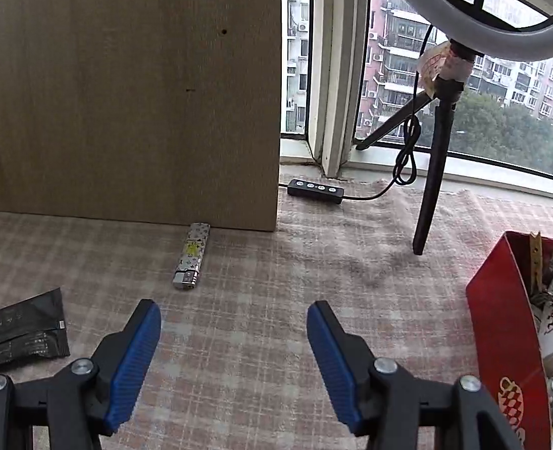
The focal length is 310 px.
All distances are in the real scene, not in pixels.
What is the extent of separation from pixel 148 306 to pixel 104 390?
0.140ft

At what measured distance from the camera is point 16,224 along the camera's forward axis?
329mm

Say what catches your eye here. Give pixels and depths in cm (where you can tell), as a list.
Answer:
- tripod [439, 130]: 28.0 cm
- upright wooden board [110, 90]: 25.6 cm
- patterned lighter [190, 257]: 29.8 cm
- red box [504, 343]

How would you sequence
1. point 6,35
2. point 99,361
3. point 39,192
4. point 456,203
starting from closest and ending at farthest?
point 99,361 → point 6,35 → point 39,192 → point 456,203

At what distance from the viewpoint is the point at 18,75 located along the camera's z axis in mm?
235

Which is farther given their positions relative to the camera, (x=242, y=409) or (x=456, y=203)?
(x=456, y=203)

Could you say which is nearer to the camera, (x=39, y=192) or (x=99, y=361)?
(x=99, y=361)

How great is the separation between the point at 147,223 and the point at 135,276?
0.254 ft

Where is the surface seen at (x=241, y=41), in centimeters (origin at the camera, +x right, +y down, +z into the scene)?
(-2.6, -15.8, 23.4)

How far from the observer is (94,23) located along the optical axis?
0.215 metres

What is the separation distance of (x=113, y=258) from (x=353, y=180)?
32.1cm

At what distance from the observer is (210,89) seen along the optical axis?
0.847ft

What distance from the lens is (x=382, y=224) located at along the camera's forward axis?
0.354 meters

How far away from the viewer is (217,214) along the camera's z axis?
1.085 feet

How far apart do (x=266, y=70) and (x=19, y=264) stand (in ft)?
1.176

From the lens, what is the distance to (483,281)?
254 millimetres

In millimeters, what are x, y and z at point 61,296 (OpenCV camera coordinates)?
(-219, 76, 259)

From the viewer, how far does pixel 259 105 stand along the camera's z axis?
26.6cm
